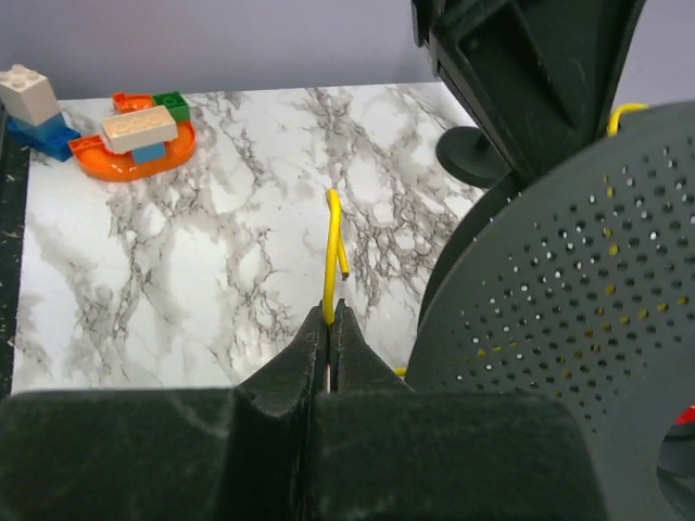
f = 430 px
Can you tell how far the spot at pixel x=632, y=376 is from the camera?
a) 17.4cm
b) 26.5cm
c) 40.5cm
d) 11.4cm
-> d)
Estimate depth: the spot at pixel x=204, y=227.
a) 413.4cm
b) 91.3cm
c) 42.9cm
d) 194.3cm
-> c)
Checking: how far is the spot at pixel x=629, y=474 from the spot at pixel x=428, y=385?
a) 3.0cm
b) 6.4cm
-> b)
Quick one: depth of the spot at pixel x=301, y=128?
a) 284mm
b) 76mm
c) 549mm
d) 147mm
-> c)
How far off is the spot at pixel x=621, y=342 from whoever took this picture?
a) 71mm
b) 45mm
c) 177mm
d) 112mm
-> d)
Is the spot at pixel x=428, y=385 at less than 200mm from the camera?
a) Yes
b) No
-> a)
